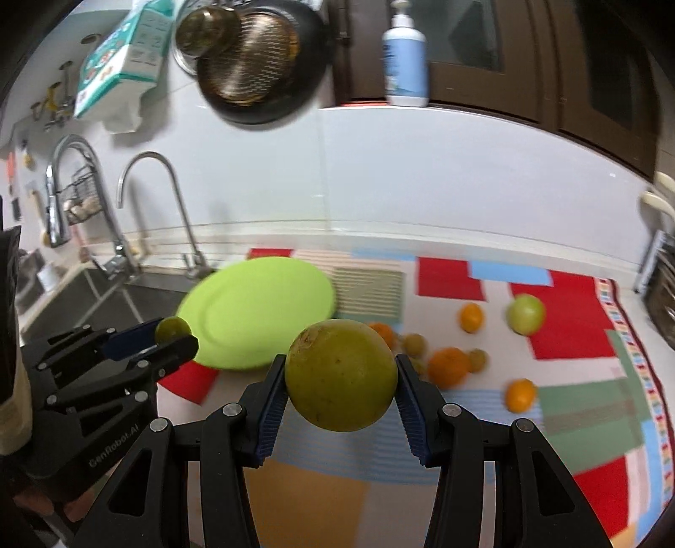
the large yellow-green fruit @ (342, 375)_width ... 1.7in.
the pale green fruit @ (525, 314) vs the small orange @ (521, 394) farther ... The pale green fruit.
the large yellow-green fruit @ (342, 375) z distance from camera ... 3.4in.
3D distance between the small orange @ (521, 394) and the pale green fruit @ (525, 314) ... 4.3in.
